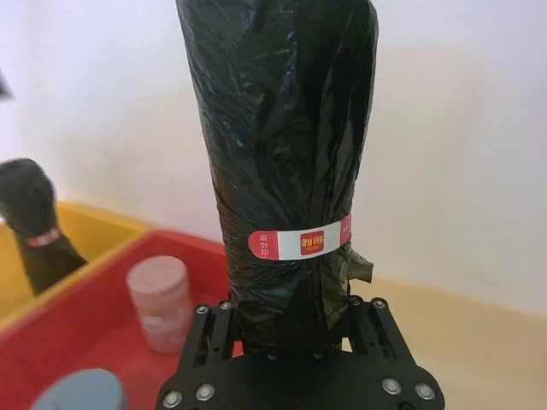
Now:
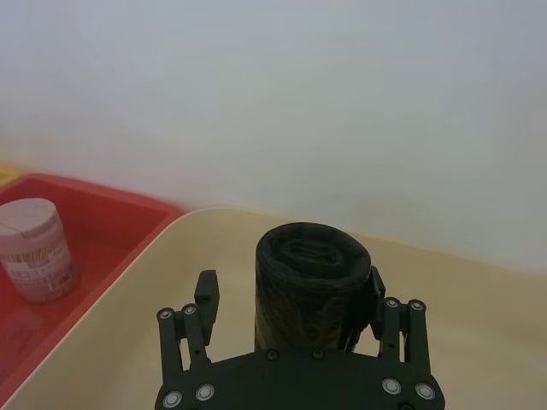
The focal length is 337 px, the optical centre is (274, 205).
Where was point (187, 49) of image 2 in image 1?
hidden
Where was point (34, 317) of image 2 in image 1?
[160, 367]
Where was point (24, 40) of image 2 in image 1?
[167, 121]
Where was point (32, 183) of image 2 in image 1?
[157, 239]
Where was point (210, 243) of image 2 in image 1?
hidden
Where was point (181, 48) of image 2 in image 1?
hidden
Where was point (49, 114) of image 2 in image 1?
[178, 180]
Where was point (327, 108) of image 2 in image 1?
[452, 181]
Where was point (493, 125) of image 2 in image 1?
out of view
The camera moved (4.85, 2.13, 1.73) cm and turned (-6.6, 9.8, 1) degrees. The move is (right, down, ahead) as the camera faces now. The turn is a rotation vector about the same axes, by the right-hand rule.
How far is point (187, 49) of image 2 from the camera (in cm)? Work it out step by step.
Same point in image 1: hidden, so can't triangulate
Estimated depth ≈ 24.8 cm
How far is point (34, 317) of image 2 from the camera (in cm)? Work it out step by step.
Same point in image 1: (160, 367)
Lens distortion: small
Corrected for the turn = (160, 367) rotated by (6.6, -9.8, -1) degrees = (101, 334)
Parallax in x = 101 - 34 = 67 px
Pixels from centre = 101 - 274 = -173 px
Depth = (focal length · move right - pixels from centre · move ahead) / parallax = (337 · 4.85 - (-173) · 1.73) / 67 = (1634.45 - (-299.29)) / 67 = 1933.74 / 67 = 28.9 cm
